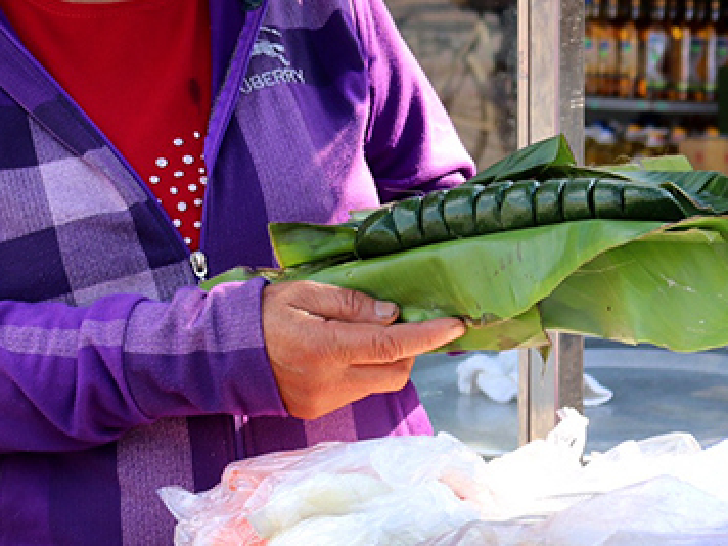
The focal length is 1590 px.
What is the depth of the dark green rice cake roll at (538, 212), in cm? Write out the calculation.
Endpoints: (353, 244), (692, 203)
Actual span ≈ 26.7 cm
Span in the image = √((692 - 353)² + (244 - 203)²) = 341 px
Distance = focal length · actual span / span in the image = 1590 · 26.7 / 341 = 124.5 cm
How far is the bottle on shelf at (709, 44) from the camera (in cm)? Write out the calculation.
Endpoints: (713, 0), (711, 101)
Actual span ≈ 33.7 cm
Span in the image = √((713 - 711)² + (101 - 0)²) = 101 px
Distance = focal length · actual span / span in the image = 1590 · 33.7 / 101 = 530.5 cm
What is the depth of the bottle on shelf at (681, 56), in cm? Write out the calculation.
Endpoints: (685, 0), (683, 101)
Actual span ≈ 33.9 cm
Span in the image = √((685 - 683)² + (101 - 0)²) = 101 px
Distance = focal length · actual span / span in the image = 1590 · 33.9 / 101 = 533.7 cm
